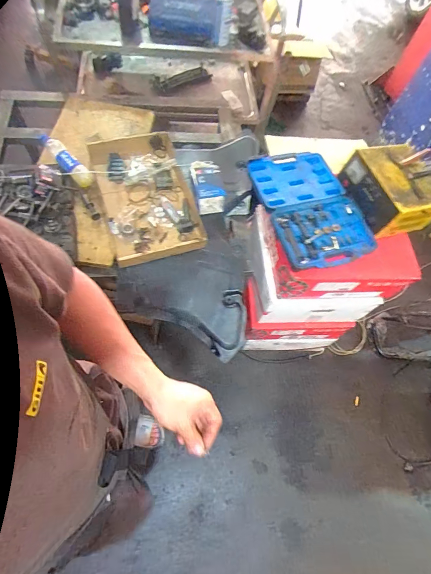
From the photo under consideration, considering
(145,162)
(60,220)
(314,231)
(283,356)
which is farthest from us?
(283,356)

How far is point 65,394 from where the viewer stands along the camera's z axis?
1.103 ft

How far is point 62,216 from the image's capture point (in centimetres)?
114.5

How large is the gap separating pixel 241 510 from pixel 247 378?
21.67 inches

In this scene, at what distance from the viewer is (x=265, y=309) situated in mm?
1215

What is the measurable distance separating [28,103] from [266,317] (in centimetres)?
147.5

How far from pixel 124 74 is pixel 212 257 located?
1.380 meters

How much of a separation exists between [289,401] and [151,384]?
1271mm

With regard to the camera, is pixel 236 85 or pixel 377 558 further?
pixel 236 85

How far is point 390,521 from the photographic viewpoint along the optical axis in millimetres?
1438

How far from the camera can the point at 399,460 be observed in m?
1.529

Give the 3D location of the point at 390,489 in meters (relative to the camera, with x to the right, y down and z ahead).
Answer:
(0.793, 0.917, 1.482)

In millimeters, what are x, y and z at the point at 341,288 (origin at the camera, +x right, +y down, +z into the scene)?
(416, 6, 1082)

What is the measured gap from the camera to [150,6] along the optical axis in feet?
4.688

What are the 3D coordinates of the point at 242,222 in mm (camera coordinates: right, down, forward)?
(103, -252, 1271)

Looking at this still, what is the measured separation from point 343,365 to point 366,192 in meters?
0.975

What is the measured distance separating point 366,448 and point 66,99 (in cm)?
218.5

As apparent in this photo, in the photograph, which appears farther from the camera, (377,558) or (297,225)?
(377,558)

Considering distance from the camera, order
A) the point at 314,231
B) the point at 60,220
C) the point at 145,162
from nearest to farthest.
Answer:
the point at 314,231, the point at 60,220, the point at 145,162

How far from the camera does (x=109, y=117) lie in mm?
1467

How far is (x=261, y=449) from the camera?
1512 millimetres

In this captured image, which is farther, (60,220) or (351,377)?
(351,377)

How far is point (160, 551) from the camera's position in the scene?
131.8 centimetres
